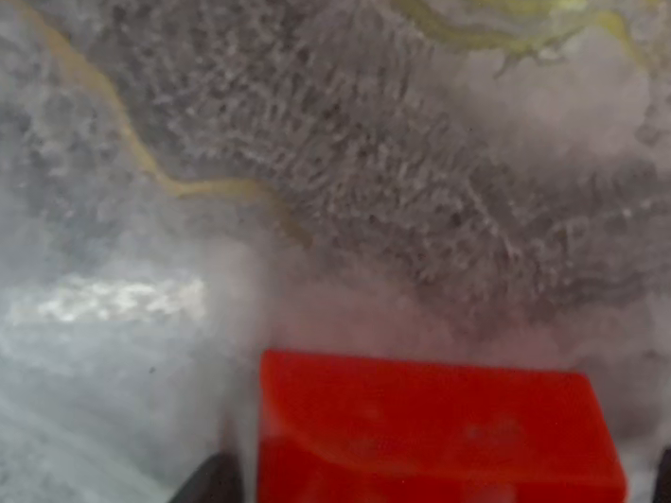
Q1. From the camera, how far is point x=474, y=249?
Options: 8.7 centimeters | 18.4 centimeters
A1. 8.7 centimeters

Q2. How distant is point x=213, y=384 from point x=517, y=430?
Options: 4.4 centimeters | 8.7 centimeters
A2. 4.4 centimeters

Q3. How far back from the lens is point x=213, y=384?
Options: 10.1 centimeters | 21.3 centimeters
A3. 10.1 centimeters

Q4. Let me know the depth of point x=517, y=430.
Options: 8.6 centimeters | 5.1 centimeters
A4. 8.6 centimeters

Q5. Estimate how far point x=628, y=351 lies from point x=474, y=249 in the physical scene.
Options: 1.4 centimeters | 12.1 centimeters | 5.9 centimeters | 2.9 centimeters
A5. 2.9 centimeters

